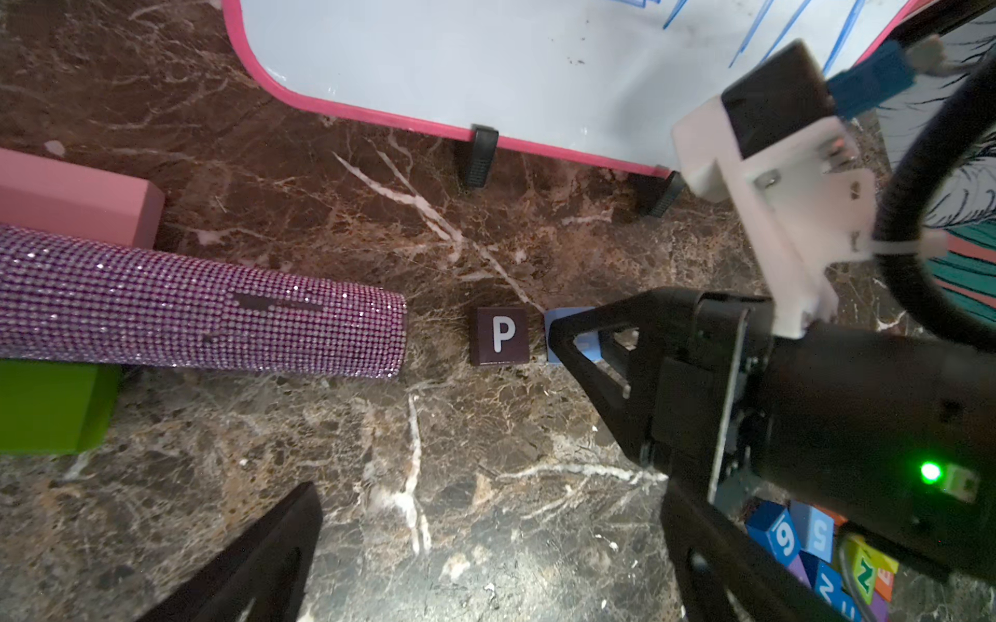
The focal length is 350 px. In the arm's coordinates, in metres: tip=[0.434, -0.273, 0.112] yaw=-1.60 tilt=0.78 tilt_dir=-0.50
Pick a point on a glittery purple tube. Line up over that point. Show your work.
Glittery purple tube: at (95, 303)
Going straight down, the gripper lands at: (417, 446)
Error right in the picture ≈ -0.112 m
Error up in the picture ≈ 0.053 m
Picture right, in the arm's axes = (cos(yaw), sin(yaw)) = (cos(-1.60), sin(-1.60)) = (-0.029, -1.000)
Picture up, in the arm's axes = (-sin(yaw), cos(yaw)) = (1.000, -0.029)
Move = error right * picture right + error up * picture up = -0.112 * (-0.029, -1.000) + 0.053 * (1.000, -0.029) = (0.056, 0.110) m
New position = tip + move = (0.434, -0.273) + (0.056, 0.110) = (0.490, -0.163) m
Distance to move = sqrt(0.056^2 + 0.110^2) = 0.123 m
Lined up to begin with (within 0.02 m)? 0.123 >= 0.02, so no
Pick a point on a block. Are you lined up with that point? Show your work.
Block: at (499, 327)
Going straight down, the gripper lands at: (417, 446)
Error right in the picture ≈ 0.037 m
Error up in the picture ≈ 0.056 m
Picture right, in the arm's axes = (cos(yaw), sin(yaw)) = (cos(-1.60), sin(-1.60)) = (-0.029, -1.000)
Picture up, in the arm's axes = (-sin(yaw), cos(yaw)) = (1.000, -0.029)
Move = error right * picture right + error up * picture up = 0.037 * (-0.029, -1.000) + 0.056 * (1.000, -0.029) = (0.055, -0.039) m
New position = tip + move = (0.434, -0.273) + (0.055, -0.039) = (0.489, -0.312) m
Distance to move = sqrt(0.055^2 + (-0.039)^2) = 0.067 m
Lined up (within 0.02 m)? 0.067 >= 0.02, so no
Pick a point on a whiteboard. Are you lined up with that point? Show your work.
Whiteboard: at (576, 74)
Going straight down, the gripper lands at: (417, 446)
Error right in the picture ≈ 0.061 m
Error up in the picture ≈ 0.173 m
Picture right, in the arm's axes = (cos(yaw), sin(yaw)) = (cos(-1.60), sin(-1.60)) = (-0.029, -1.000)
Picture up, in the arm's axes = (-sin(yaw), cos(yaw)) = (1.000, -0.029)
Move = error right * picture right + error up * picture up = 0.061 * (-0.029, -1.000) + 0.173 * (1.000, -0.029) = (0.171, -0.066) m
New position = tip + move = (0.434, -0.273) + (0.171, -0.066) = (0.605, -0.339) m
Distance to move = sqrt(0.171^2 + (-0.066)^2) = 0.183 m
Lined up (within 0.02 m)? 0.183 >= 0.02, so no
